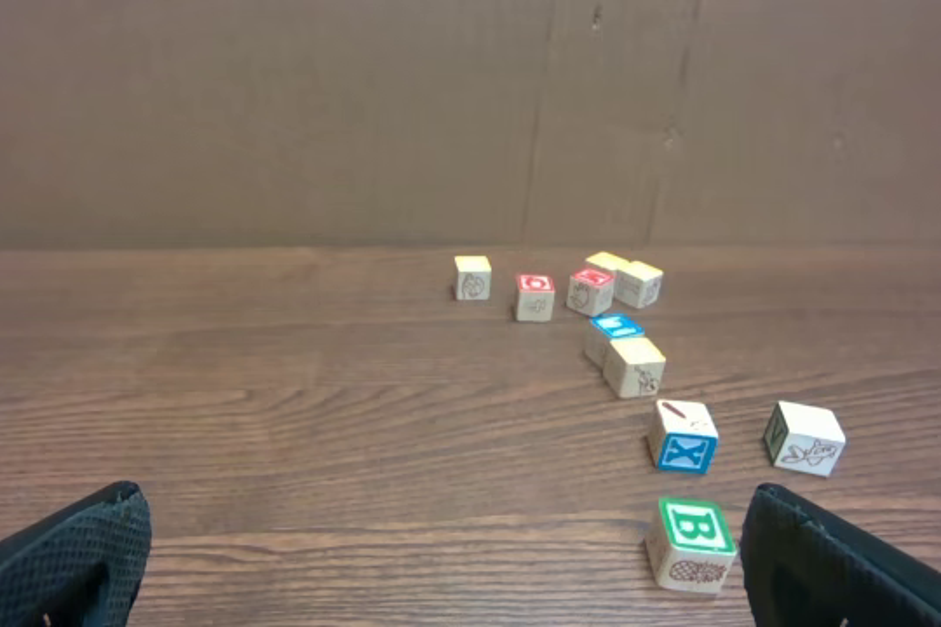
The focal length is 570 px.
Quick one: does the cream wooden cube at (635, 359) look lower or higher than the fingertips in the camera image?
Higher
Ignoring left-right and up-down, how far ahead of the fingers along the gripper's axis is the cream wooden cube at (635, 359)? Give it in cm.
26.3 centimeters
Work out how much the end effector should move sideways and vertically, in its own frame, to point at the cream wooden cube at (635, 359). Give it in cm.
Right: 13.4 centimeters and down: 12.5 centimeters
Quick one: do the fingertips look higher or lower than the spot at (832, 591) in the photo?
Higher
